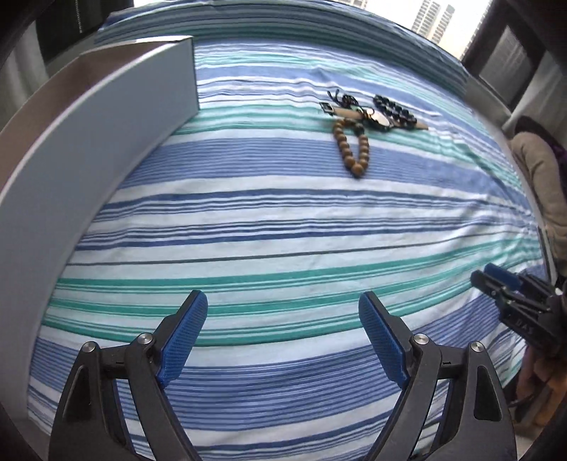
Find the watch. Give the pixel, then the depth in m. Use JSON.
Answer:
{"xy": [377, 119], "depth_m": 0.242}

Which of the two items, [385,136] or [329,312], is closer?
[329,312]

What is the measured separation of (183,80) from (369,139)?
220mm

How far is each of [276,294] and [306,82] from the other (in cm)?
29.9

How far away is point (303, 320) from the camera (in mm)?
144

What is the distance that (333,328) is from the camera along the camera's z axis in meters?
0.144

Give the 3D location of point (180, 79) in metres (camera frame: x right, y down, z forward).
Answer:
(-0.099, -0.151, 0.157)

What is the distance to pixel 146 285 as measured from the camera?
13.7 cm

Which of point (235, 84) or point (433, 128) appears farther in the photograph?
point (433, 128)

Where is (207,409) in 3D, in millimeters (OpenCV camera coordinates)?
(-50, 119, 108)

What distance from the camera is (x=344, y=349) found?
0.138 m

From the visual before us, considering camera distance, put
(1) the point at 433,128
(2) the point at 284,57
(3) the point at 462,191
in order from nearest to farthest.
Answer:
(3) the point at 462,191 < (1) the point at 433,128 < (2) the point at 284,57

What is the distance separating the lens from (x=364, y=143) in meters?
0.218

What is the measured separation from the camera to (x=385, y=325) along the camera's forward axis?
8.2cm

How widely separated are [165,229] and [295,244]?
0.341 ft

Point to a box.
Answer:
(89, 142)

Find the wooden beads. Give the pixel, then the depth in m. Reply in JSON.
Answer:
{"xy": [352, 149], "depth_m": 0.222}

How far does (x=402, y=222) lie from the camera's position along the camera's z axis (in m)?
0.191

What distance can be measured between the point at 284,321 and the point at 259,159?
0.143 m

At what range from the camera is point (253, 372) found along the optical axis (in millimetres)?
125
